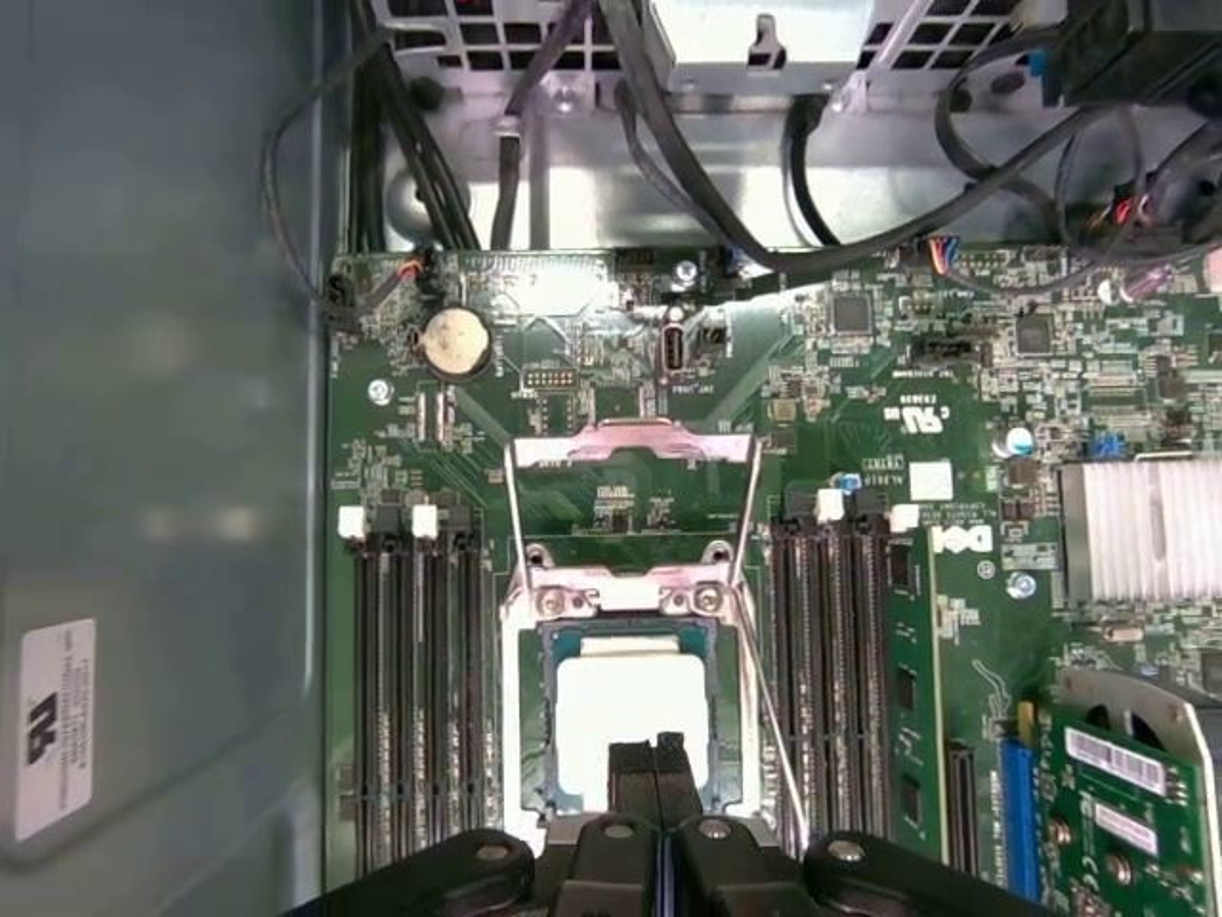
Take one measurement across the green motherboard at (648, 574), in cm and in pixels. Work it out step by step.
True size ~ 22.5 cm
Edge pixels: (328, 567), (1066, 584)
Size in pixels = sqrt((1066 - 328)**2 + (584 - 567)**2) = 738 px
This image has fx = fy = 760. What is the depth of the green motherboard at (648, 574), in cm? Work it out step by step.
Depth = focal length * true size / size in pixels = 760 * 22.5 / 738 = 23.2 cm
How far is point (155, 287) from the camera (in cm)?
14.4
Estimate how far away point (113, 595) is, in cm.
12.9
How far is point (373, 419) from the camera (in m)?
0.23
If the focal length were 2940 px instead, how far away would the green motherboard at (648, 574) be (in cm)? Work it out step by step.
Depth = focal length * true size / size in pixels = 2940 * 22.5 / 738 = 89.6 cm
